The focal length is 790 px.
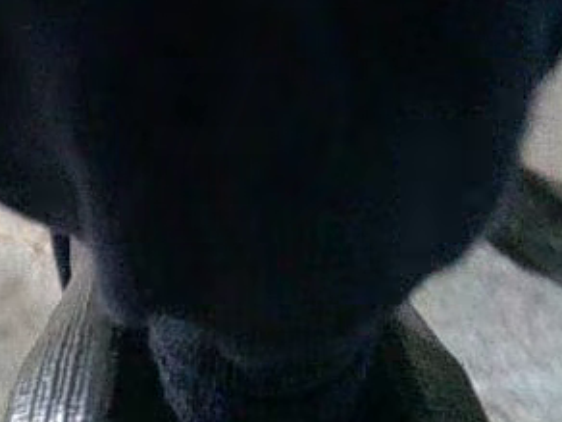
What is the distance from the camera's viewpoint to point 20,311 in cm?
65.9

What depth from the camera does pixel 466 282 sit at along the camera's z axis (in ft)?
2.23

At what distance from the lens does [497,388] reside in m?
0.67

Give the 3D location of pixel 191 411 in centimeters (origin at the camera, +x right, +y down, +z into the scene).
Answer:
(-0.7, 1.6, 6.3)

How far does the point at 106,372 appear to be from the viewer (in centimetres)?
6.2

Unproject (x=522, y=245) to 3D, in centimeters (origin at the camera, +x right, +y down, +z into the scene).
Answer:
(19.2, 2.6, 66.8)

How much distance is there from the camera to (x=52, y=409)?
2.36 inches

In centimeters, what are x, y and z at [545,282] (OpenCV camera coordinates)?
(21.6, 5.7, 69.0)

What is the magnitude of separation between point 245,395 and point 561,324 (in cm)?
67.0

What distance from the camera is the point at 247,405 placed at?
0.06m

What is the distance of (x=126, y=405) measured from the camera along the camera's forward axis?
6.1 cm

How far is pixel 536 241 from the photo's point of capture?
661 mm

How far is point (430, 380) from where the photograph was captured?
0.223 feet
